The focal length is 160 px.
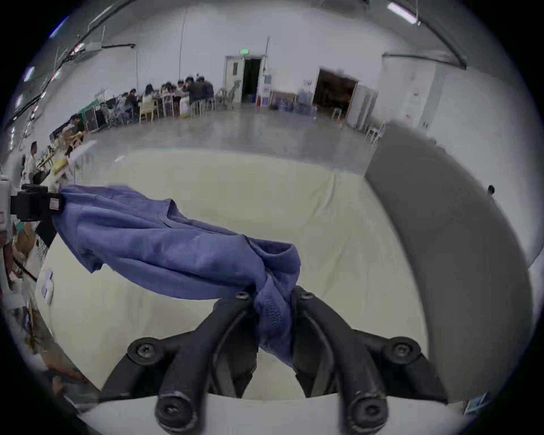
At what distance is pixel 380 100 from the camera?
448.5 centimetres

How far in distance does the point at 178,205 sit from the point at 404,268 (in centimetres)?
105.8

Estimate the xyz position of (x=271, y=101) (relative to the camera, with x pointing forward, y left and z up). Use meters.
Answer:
(4.758, 0.017, 4.114)

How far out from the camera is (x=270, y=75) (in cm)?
429.3

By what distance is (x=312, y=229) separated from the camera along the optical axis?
64.3 centimetres

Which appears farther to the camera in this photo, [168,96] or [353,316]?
[168,96]

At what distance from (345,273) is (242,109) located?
561.7cm

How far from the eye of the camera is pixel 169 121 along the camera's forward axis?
3.260 metres

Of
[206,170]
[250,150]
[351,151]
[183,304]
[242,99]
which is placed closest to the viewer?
[183,304]

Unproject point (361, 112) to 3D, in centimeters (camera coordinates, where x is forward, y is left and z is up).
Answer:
(437.1, -321.5, 376.9)

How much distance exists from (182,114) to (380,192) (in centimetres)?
469.4

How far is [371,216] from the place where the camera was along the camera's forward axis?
752 mm

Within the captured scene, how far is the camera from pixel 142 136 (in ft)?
8.109

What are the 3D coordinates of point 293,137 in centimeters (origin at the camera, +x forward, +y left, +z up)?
(298.1, -43.1, 162.4)

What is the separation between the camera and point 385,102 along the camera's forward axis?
446.7 centimetres

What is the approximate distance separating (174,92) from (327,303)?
5.401 m

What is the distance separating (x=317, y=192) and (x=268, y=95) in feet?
19.338

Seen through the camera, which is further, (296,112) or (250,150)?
(296,112)

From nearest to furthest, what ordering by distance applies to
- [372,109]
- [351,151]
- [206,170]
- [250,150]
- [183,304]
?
[183,304]
[206,170]
[250,150]
[351,151]
[372,109]

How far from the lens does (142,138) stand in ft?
7.778

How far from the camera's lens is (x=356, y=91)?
13.951 feet

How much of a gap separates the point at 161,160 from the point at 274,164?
2.572 feet

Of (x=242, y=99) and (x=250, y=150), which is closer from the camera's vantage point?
(x=250, y=150)
